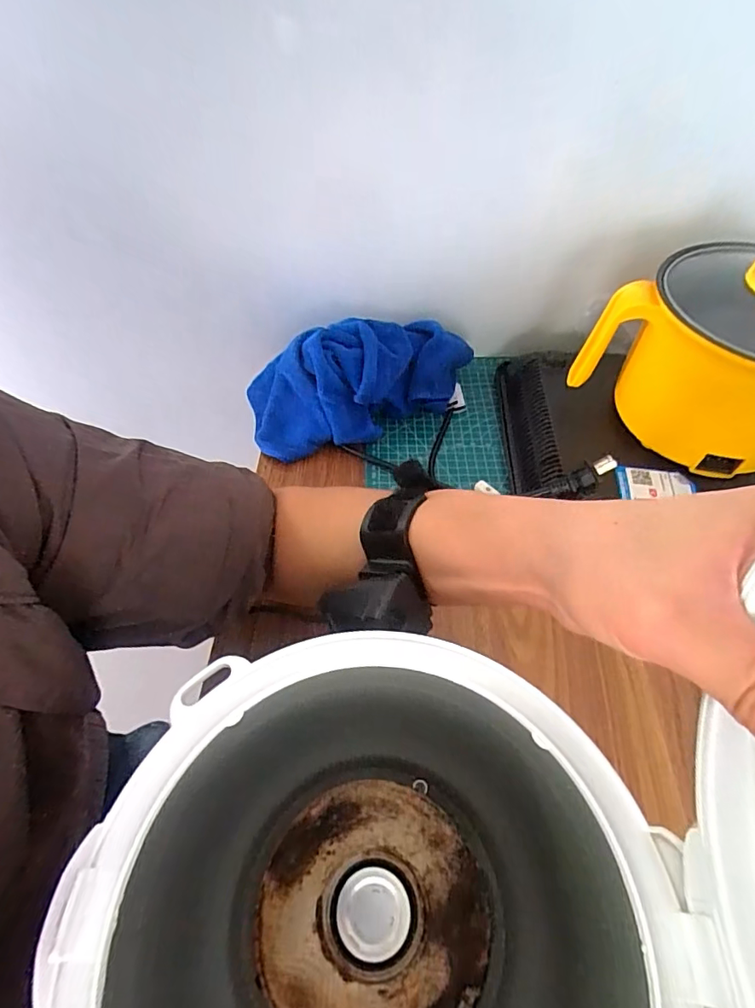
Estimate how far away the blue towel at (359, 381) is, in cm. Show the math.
Edge pixels: (249, 404), (472, 351)
Actual size ≈ 24.1 cm
Size in pixels = √((472 − 249)² + (404 − 351)²) = 229 px
Focal length ≈ 500 px
Distance = focal length × actual size / size in pixels = 500 × 24.1 / 229 = 52.6 cm
